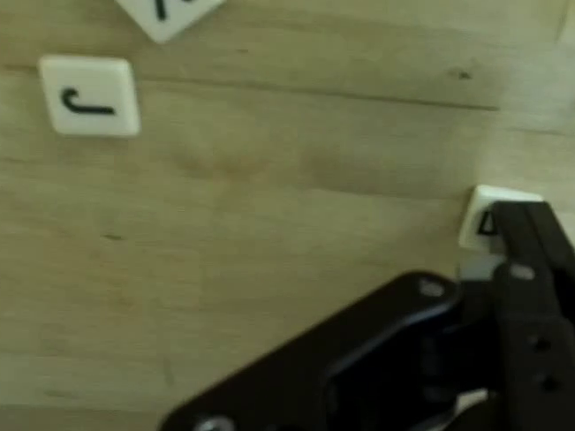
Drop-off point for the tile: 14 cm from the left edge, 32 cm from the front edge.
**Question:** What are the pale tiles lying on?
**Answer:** A wooden surface

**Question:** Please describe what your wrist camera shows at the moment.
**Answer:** A light wooden surface has a few white tiles with dark markings scattered on it. My black gripper reaches in from the lower right and partly hides one of the tiles. Another tile is cut off by the top edge of the view.

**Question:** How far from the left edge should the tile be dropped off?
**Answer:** It should be dropped off 14 cm from the left edge.

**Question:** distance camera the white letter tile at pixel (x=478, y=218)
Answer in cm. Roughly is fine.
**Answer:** 17 centimeters

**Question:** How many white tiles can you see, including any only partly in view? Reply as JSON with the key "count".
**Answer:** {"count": 3}

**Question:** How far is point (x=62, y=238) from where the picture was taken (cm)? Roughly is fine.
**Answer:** 19 centimeters

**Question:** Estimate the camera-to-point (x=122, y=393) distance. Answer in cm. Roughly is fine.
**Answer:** 22 centimeters

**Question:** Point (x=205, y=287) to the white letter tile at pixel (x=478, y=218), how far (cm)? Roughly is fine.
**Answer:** 8 centimeters

